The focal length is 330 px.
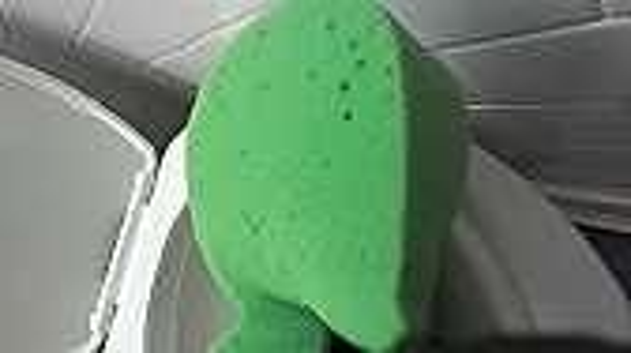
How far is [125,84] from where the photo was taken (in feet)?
1.96

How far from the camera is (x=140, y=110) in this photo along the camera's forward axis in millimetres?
645

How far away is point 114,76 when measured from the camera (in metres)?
0.57

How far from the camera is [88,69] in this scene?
56.8 cm
